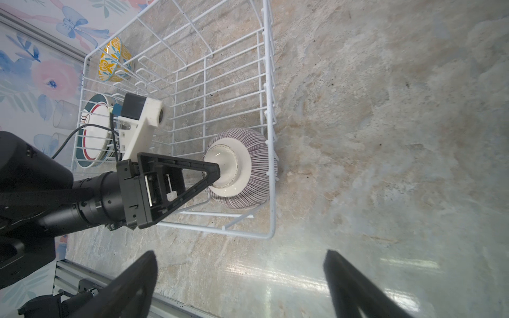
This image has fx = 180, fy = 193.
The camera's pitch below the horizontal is 63 deg.
